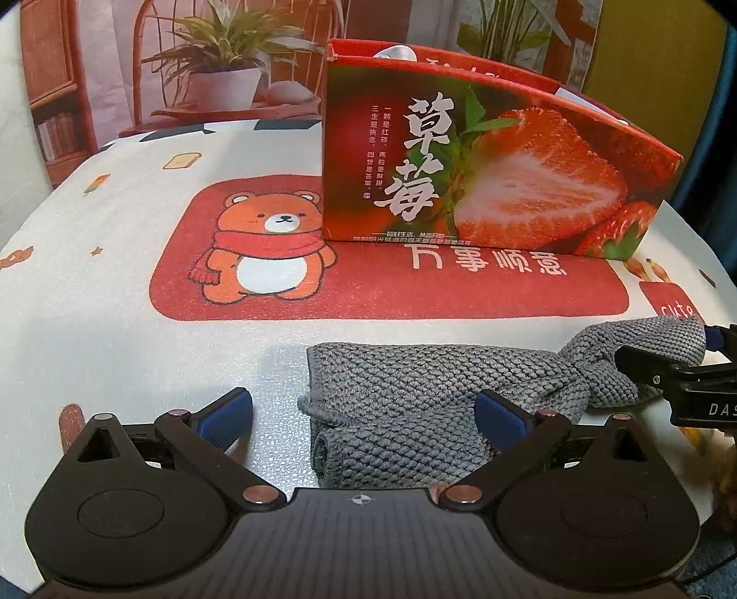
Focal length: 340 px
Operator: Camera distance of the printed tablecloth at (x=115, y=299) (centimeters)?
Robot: 19.1 centimeters
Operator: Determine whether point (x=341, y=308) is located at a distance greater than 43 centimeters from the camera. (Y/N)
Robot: N
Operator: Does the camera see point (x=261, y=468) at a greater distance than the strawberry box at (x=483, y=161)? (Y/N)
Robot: N
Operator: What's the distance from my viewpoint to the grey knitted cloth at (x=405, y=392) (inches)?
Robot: 5.5 inches
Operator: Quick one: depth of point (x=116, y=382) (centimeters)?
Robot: 15.2 centimeters
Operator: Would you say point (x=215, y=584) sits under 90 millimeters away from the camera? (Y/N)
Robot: Y
